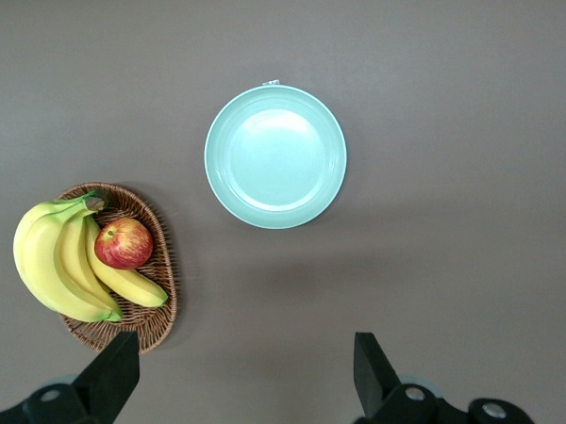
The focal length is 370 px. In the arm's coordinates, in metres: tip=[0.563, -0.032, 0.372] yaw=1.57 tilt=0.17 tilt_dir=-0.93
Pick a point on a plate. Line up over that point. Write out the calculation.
Plate: pixel (274, 145)
Where the gripper would land: (298, 196)
Offset right in the picture: about -0.033 m
Offset up in the picture: about 0.073 m
Picture right, in the arm's axes = (cos(yaw), sin(yaw)) = (cos(1.57), sin(1.57)) = (0.001, 1.000)
Picture up, in the arm's axes = (-sin(yaw), cos(yaw)) = (-1.000, 0.001)
Move = offset right * picture right + offset up * picture up = -0.033 * (0.001, 1.000) + 0.073 * (-1.000, 0.001) = (-0.073, -0.033) m
Goal = tip + move = (0.563, -0.032) + (-0.073, -0.033) = (0.490, -0.065) m
Distance to move = sqrt((-0.073)^2 + (-0.033)^2) = 0.080 m
Lined up already (within 0.02 m)? 0.080 >= 0.02, so no
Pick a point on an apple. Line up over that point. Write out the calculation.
Apple: pixel (124, 242)
Where the gripper would land: (298, 196)
Offset right in the picture: about -0.235 m
Offset up in the picture: about -0.053 m
Picture right, in the arm's axes = (cos(yaw), sin(yaw)) = (cos(1.57), sin(1.57)) = (0.001, 1.000)
Picture up, in the arm's axes = (-sin(yaw), cos(yaw)) = (-1.000, 0.001)
Move = offset right * picture right + offset up * picture up = -0.235 * (0.001, 1.000) + (-0.053) * (-1.000, 0.001) = (0.053, -0.235) m
Goal = tip + move = (0.563, -0.032) + (0.053, -0.235) = (0.616, -0.267) m
Distance to move = sqrt(0.053^2 + (-0.235)^2) = 0.241 m
Lined up already (within 0.02 m)? 0.241 >= 0.02, so no
